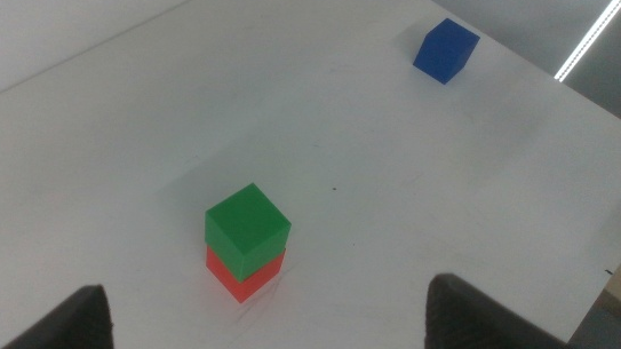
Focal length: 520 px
Q: Is the gripper going to be short of the small solid matte green cube at pixel (246, 223) even after moving 20 cm in the direction it points? True or false?
A: true
Q: How far to the left or right of where the gripper is pointing is the small solid matte green cube at pixel (246, 223), in cm?
A: left: 1.1 cm
